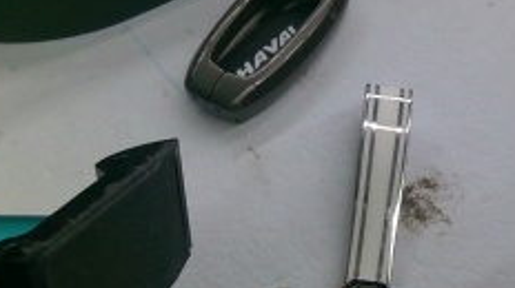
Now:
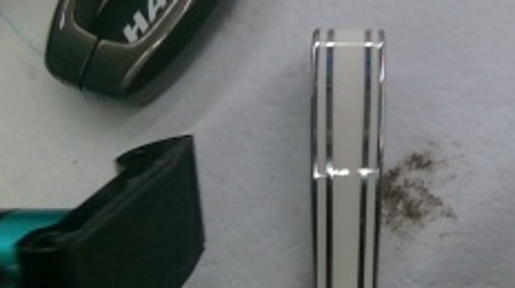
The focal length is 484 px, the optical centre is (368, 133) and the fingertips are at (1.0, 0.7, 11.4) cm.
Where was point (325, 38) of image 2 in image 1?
[373, 91]
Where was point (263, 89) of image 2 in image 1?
[322, 123]
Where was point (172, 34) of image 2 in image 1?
[271, 76]
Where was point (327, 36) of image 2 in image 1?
[375, 89]
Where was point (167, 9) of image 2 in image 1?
[270, 61]
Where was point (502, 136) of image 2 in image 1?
[488, 174]
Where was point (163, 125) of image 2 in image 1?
[250, 137]
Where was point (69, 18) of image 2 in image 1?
[207, 56]
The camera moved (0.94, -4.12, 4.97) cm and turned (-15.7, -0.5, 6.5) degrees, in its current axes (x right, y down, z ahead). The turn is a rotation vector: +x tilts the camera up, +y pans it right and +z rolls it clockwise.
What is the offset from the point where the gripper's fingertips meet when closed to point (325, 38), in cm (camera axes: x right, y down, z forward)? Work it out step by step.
In image 1: (373, 91)
Lens distortion: small
Without the rotation = (373, 91) rotated by (15.7, 0.5, -6.5) degrees = (365, -50)
Shift in y = -50 - 38 = -88 px
Pixels from centre = -50 - 133 = -183 px
Depth = (focal length · move down - pixels from centre · move ahead) / shift = (484 · (-4.12) - (-183) · 4.97) / (-88) = (-1994.08 - (-909.51)) / (-88) = -1084.57 / (-88) = 12.3 cm
Right of the camera = (x - centre x) · depth / focal length = (325 - 368) · 12.3 / 484 = -1.1 cm
Down from the camera = (y - centre y) · depth / focal length = (38 - 133) · 12.3 / 484 = -2.4 cm
Offset = (right, down, depth) - fingertips = (-1.1, -2.4, 12.3) - (1.0, 0.7, 11.4) = (-2.1, -3.1, 0.9) cm
Is that point where the fingertips would close? no
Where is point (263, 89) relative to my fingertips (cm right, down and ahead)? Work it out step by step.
In image 1: (322, 123)
Lens distortion: small
Without the rotation = (322, 123) rotated by (15.7, 0.5, -6.5) degrees = (316, -8)
Shift in y = -8 - 89 = -97 px
Pixels from centre = -8 - 133 = -141 px
Depth = (focal length · move down - pixels from centre · move ahead) / shift = (484 · (-4.12) - (-141) · 4.97) / (-97) = (-1994.08 - (-700.77)) / (-97) = -1293.31 / (-97) = 13.3 cm
Right of the camera = (x - centre x) · depth / focal length = (263 - 368) · 13.3 / 484 = -2.9 cm
Down from the camera = (y - centre y) · depth / focal length = (89 - 133) · 13.3 / 484 = -1.2 cm
Offset = (right, down, depth) - fingertips = (-2.9, -1.2, 13.3) - (1.0, 0.7, 11.4) = (-3.9, -1.9, 1.9) cm
Is that point where the fingertips would close? no
